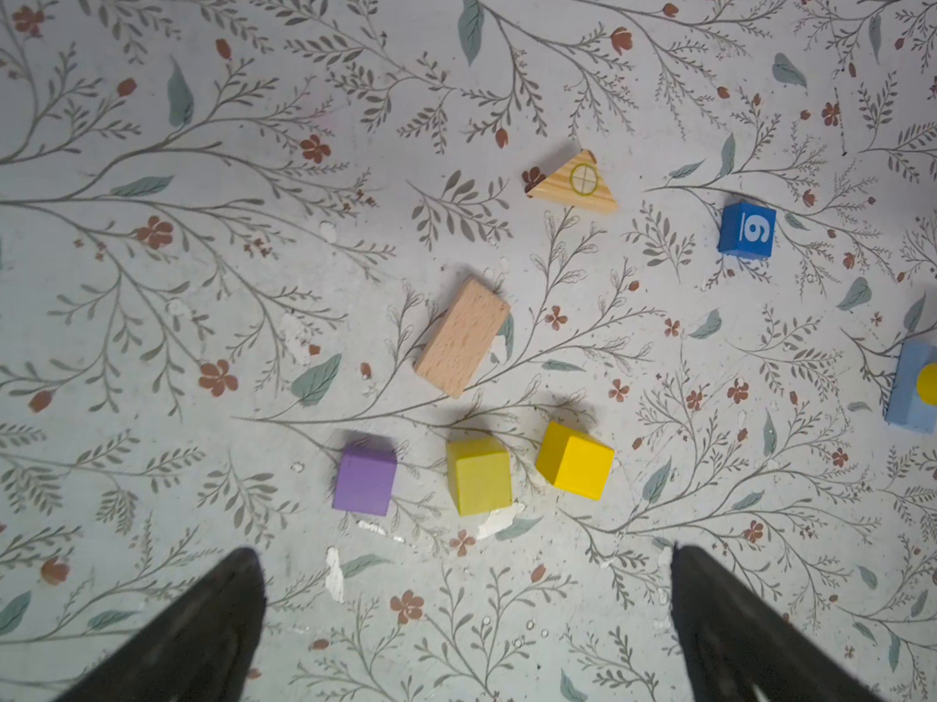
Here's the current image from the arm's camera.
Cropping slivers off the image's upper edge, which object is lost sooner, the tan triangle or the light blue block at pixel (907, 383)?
the tan triangle
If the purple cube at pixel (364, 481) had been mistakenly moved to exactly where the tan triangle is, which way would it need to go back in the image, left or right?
left
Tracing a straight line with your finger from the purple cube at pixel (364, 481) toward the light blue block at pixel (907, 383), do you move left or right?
right
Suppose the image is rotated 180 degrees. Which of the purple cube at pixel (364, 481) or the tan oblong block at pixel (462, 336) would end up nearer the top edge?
the purple cube
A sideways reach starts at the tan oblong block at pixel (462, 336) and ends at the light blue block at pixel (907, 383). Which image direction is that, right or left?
right
